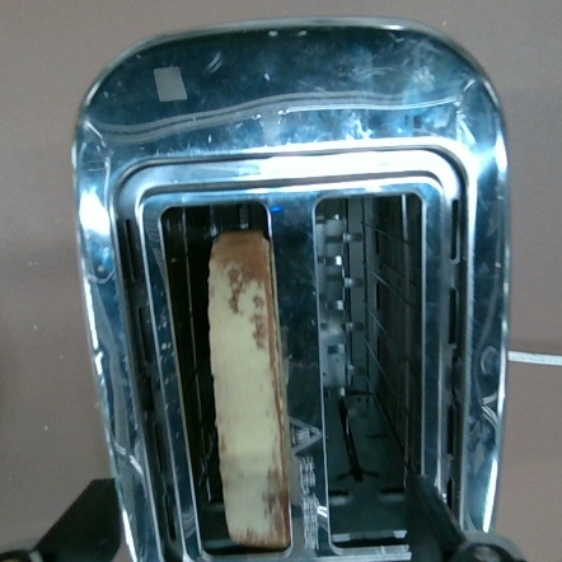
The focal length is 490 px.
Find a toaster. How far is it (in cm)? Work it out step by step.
Position in the image: (345, 139)
Edge pixels: (88, 323), (506, 308)
Span in pixels = sqrt((506 - 88)^2 + (323 - 308)^2) = 418 px
Physical span: about 14.9 cm
Depth = focal length * physical span / span in pixels = 490 * 14.9 / 418 = 17.5 cm
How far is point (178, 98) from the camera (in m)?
0.155
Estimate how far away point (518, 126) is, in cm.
33.0
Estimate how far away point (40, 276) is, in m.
0.351
